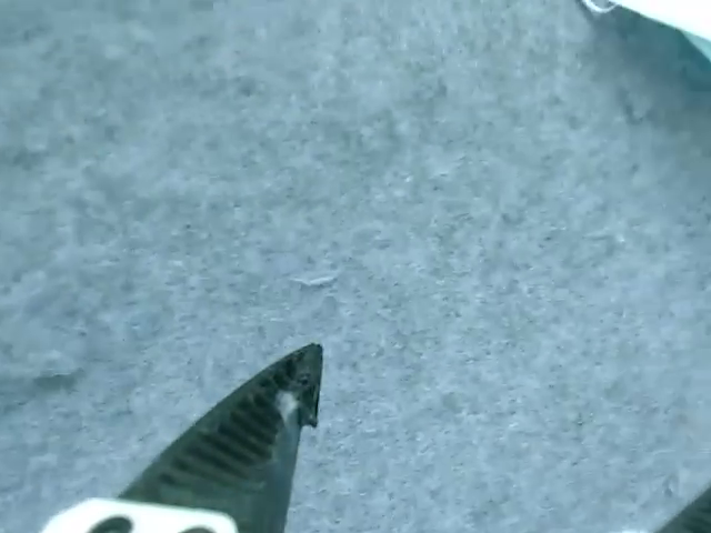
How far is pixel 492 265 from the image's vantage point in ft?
0.702

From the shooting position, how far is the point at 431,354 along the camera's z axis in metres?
0.205

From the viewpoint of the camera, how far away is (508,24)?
222mm

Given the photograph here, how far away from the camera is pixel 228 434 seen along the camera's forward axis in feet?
0.302

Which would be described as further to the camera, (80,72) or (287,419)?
(80,72)

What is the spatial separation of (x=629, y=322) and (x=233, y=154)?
0.621ft

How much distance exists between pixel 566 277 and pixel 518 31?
11.1 centimetres

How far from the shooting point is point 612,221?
0.232 metres

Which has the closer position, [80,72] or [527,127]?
[80,72]

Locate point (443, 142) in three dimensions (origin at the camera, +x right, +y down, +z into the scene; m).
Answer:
(0.032, -0.052, 0.211)

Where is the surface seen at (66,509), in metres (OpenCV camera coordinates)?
(-0.101, 0.081, 0.167)

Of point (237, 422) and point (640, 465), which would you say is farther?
point (640, 465)

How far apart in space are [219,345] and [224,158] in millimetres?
70

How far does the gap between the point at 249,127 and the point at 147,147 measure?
0.037m

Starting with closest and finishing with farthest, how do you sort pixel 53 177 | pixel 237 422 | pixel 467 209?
pixel 237 422
pixel 53 177
pixel 467 209

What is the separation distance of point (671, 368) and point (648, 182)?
89mm

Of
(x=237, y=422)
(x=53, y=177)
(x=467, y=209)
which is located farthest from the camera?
(x=467, y=209)

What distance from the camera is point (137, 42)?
0.594 feet

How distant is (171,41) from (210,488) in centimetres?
16.3

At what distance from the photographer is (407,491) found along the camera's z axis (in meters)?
0.200

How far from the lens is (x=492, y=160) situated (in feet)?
0.710

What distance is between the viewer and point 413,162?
0.206 m

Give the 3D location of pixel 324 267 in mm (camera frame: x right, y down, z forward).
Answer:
(-17, 0, 195)
